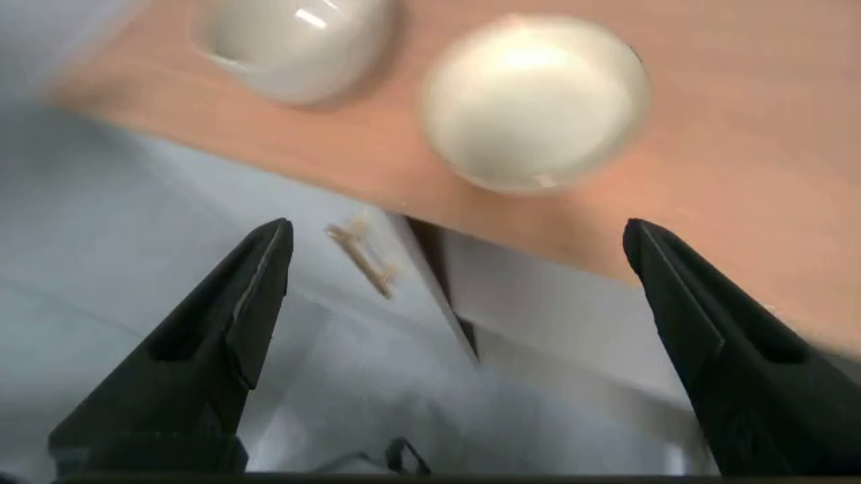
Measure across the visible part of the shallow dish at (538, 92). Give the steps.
Actual size ≈ 14.7 cm
Edge pixels: (458, 174), (603, 28)
Size in the image = √((603 - 458)² + (174 - 28)²) = 206 px
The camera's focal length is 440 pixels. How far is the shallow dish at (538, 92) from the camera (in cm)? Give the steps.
Depth = focal length × actual size / size in the image = 440 × 14.7 / 206 = 31.4 cm
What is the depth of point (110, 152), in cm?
53.7
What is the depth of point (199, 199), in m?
0.66
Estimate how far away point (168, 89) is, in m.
0.46
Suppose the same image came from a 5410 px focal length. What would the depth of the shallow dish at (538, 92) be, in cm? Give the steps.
Depth = focal length × actual size / size in the image = 5410 × 14.7 / 206 = 386.1 cm
